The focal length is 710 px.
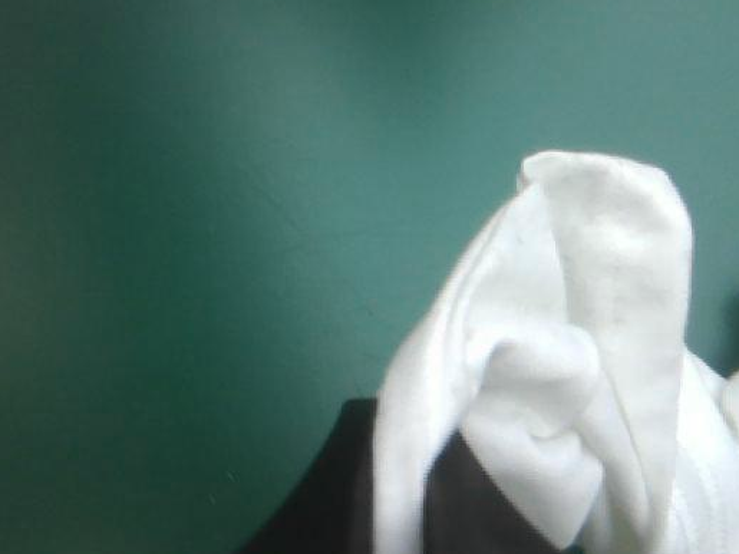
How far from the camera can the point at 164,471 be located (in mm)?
354

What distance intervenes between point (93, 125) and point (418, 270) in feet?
0.686

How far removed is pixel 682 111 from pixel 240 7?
27.7 cm

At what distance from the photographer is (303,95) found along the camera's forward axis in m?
0.426

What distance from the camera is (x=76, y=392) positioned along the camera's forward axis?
1.210 feet

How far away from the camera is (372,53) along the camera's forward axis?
0.434 meters

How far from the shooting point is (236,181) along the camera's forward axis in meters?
0.407

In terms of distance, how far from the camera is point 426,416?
4.15 inches

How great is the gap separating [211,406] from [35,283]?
0.120m

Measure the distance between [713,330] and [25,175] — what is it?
0.387 m

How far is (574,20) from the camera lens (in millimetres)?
439

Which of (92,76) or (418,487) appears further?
(92,76)

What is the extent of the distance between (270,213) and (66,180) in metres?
0.118

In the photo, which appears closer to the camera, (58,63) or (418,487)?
(418,487)

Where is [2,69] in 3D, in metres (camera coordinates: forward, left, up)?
(0.437, 0.220, 0.125)

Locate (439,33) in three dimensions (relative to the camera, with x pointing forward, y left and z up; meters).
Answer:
(0.438, -0.044, 0.151)

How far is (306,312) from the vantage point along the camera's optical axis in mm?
379

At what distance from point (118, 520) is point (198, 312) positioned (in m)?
0.107

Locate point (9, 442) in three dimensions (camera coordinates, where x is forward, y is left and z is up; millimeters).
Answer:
(361, 177, -82)

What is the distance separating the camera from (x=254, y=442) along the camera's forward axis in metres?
0.357
